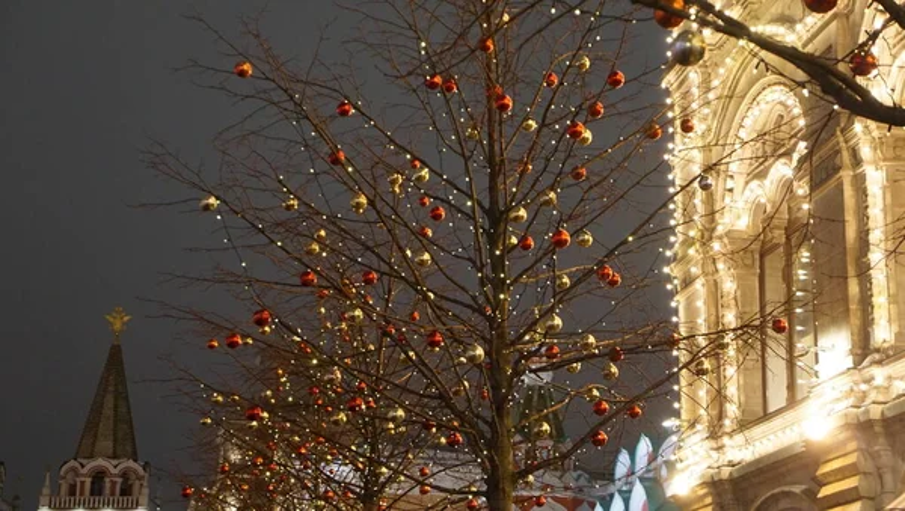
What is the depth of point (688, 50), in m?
6.664
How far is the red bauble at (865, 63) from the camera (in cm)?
705.5
